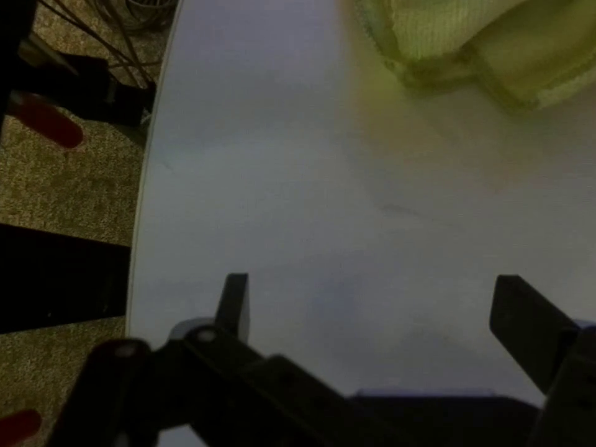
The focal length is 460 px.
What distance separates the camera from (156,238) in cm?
20.3

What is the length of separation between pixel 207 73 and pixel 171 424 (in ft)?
0.513

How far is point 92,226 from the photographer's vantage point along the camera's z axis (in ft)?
3.194

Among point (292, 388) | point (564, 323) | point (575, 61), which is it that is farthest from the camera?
point (575, 61)

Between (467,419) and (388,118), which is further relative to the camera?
(388,118)

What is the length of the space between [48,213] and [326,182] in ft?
3.125

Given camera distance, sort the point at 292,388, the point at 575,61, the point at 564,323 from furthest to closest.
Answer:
1. the point at 575,61
2. the point at 564,323
3. the point at 292,388

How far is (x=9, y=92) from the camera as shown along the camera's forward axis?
201 millimetres

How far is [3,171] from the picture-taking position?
99.2cm

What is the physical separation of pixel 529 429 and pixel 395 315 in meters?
0.109

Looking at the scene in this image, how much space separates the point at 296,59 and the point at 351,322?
0.121 meters

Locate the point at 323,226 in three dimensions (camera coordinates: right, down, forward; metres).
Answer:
(0.011, 0.001, 0.201)

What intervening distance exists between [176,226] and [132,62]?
3.084 ft

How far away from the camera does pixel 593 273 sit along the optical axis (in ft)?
0.627

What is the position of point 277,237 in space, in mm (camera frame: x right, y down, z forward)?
(-9, 6, 201)

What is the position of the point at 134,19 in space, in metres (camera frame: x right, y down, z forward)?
(-0.369, -0.459, 1.019)

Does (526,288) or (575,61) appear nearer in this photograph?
(526,288)

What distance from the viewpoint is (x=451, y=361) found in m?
0.190

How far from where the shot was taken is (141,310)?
20.0cm

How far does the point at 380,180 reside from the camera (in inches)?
7.93

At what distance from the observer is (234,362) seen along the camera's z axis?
0.331 ft

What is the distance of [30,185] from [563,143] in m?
1.054
